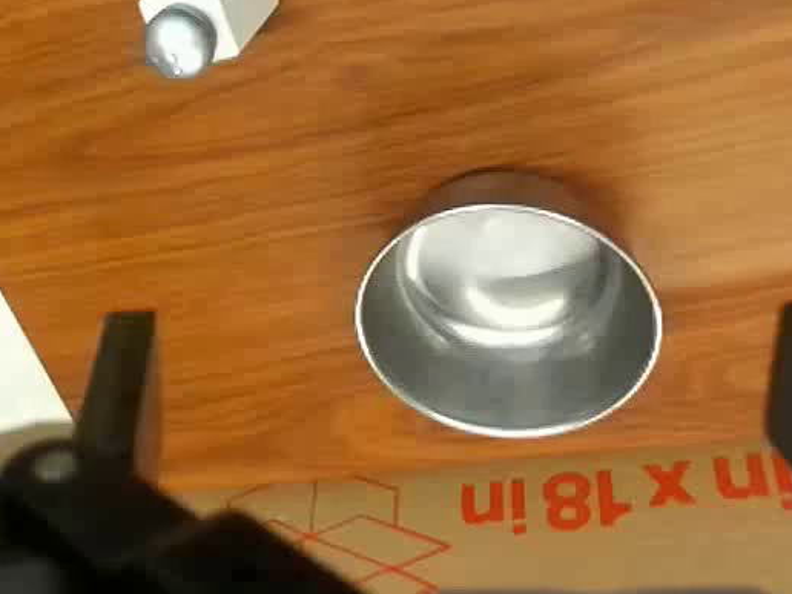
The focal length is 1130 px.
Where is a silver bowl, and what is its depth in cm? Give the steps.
Position in the image: (510, 320)
Opposite edges: (412, 222), (604, 414)
Span in pixels = √((604 − 412)² + (414 − 222)²) = 272 px
Actual span ≈ 11.3 cm
Depth = focal length × actual span ÷ span in pixels = 1130 × 11.3 ÷ 272 = 46.9 cm
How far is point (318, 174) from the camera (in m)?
0.49
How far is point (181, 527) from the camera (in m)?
0.10
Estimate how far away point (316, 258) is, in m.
0.52
